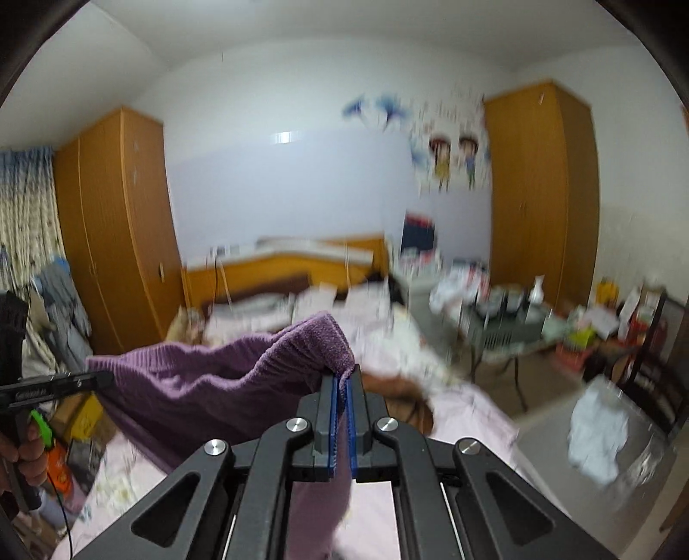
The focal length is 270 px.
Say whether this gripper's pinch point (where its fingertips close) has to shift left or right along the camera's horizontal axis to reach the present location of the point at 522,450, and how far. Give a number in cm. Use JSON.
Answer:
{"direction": "right", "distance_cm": 56.3}

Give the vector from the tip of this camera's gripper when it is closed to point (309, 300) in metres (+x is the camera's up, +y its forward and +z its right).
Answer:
(0.040, 1.434, -0.197)

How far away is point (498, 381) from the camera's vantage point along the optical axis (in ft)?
4.549

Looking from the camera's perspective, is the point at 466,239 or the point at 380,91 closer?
the point at 380,91

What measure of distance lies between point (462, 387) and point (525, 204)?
1471 millimetres

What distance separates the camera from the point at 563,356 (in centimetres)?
134.8

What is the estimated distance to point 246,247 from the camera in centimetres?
164.6

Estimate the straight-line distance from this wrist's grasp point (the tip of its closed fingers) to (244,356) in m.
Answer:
0.061

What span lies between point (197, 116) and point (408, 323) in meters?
1.955

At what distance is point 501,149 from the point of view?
5.000ft

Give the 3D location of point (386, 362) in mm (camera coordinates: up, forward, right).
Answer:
(-244, 1024, 177)

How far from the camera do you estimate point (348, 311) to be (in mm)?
1465

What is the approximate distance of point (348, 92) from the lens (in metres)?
1.421

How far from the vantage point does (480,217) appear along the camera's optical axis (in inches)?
73.77

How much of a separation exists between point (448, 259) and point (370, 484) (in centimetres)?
175.7

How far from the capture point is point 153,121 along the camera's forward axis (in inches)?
43.55

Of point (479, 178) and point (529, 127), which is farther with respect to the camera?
point (479, 178)

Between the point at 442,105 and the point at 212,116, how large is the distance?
1.695 m

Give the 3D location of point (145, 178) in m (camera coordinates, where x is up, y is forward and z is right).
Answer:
(0.726, 1.110, -1.164)

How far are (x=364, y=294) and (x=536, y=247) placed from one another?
1268 mm

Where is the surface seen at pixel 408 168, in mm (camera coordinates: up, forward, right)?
(944, 1670, 470)

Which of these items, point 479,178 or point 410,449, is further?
point 479,178

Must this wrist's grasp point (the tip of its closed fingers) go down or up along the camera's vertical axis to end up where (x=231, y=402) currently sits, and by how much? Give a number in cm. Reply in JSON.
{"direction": "down", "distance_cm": 2.4}

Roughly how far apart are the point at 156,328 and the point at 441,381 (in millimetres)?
1412

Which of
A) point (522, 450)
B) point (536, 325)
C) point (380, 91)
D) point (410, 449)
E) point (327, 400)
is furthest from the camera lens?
point (380, 91)

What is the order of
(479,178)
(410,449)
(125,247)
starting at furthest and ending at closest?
(479,178), (125,247), (410,449)

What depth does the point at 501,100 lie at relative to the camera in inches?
51.32
